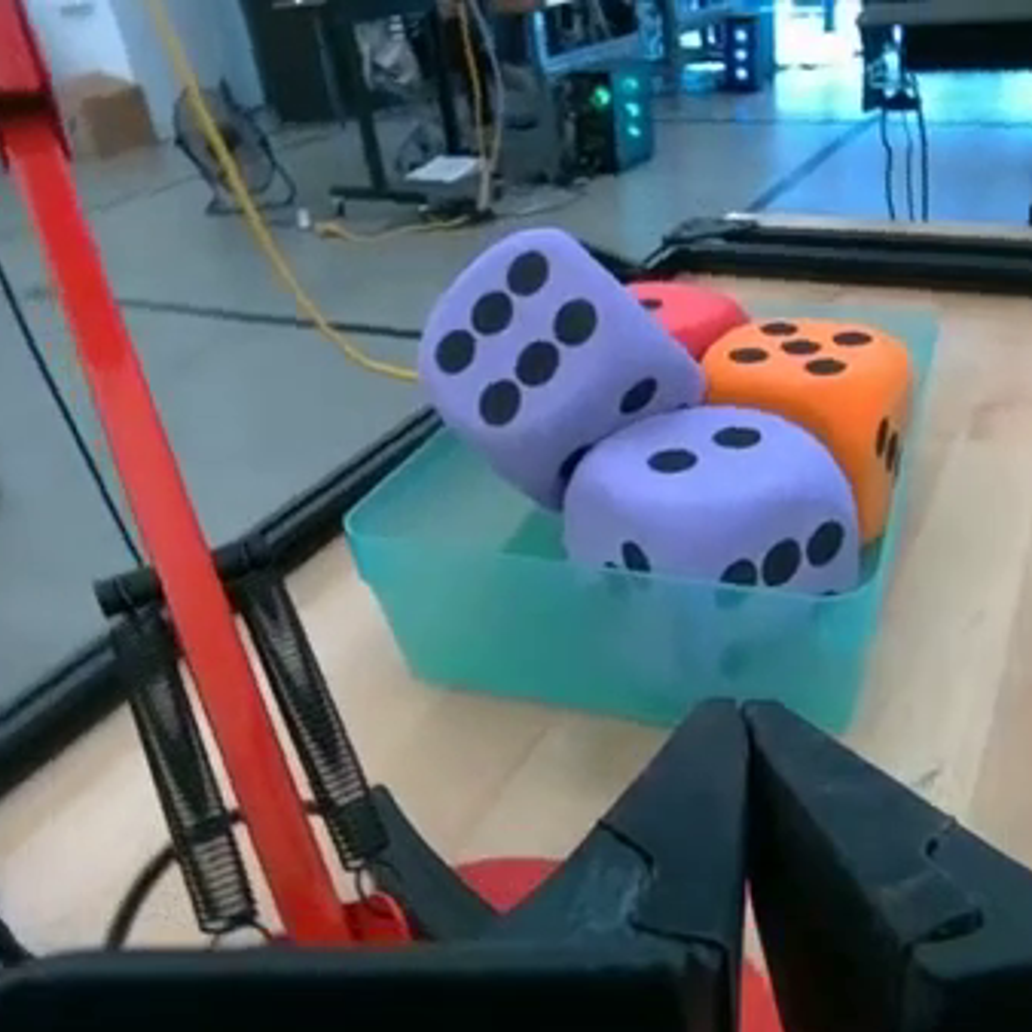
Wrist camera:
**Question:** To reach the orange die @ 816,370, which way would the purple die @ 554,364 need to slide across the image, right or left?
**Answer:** right

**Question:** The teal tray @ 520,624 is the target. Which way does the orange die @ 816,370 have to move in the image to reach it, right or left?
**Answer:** left

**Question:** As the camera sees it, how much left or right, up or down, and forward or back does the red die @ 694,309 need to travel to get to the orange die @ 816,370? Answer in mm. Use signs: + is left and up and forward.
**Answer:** [-46, -41, -66]

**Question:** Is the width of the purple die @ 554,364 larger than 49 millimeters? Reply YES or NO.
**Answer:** YES

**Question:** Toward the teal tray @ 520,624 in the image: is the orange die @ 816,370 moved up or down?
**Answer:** down

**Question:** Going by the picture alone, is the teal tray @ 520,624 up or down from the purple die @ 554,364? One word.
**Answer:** down

